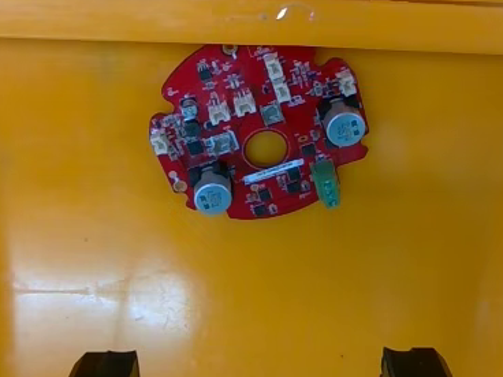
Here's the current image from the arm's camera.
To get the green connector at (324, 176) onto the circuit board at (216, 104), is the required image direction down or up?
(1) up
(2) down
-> 1
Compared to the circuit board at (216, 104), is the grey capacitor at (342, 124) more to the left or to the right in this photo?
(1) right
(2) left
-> 1
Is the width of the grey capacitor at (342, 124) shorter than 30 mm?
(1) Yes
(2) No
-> 1
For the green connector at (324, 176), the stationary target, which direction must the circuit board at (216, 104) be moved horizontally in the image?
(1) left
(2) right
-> 2
